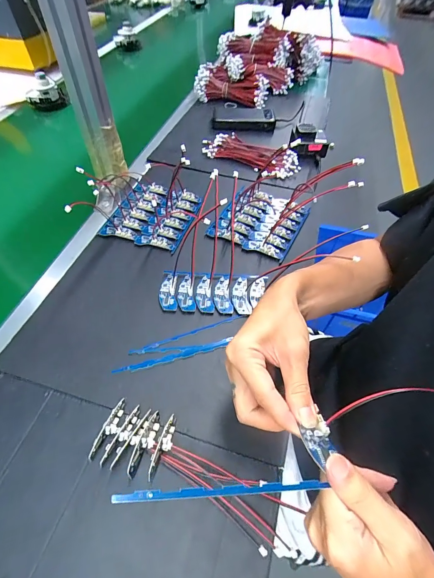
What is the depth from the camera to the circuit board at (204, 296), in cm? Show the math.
Edges: (204, 274), (209, 314)
Real size across the view ≈ 5.7 cm
Size in pixels = √((209 − 204)² + (314 − 274)²) = 40 px
Focal length ≈ 300 px
Depth = focal length × real size / size in pixels = 300 × 5.7 / 40 = 42.8 cm
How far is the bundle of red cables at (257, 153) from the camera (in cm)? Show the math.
Edges: (202, 142), (300, 169)
Real size across the view ≈ 22.7 cm
Size in pixels = √((300 − 202)² + (169 − 142)²) = 102 px
Depth = focal length × real size / size in pixels = 300 × 22.7 / 102 = 66.8 cm
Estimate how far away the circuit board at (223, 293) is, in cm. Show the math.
Edges: (220, 276), (226, 314)
Real size across the view ≈ 5.6 cm
Size in pixels = √((226 − 220)² + (314 − 276)²) = 38 px
Depth = focal length × real size / size in pixels = 300 × 5.6 / 38 = 44.2 cm
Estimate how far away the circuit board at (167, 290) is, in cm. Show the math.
Edges: (167, 273), (168, 312)
Real size across the view ≈ 5.7 cm
Size in pixels = √((168 − 167)² + (312 − 273)²) = 39 px
Depth = focal length × real size / size in pixels = 300 × 5.7 / 39 = 43.8 cm
